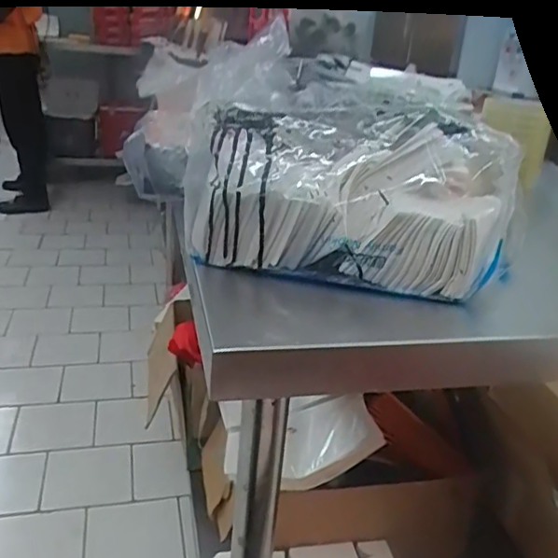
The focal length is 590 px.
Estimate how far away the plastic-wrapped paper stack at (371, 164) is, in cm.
51.9
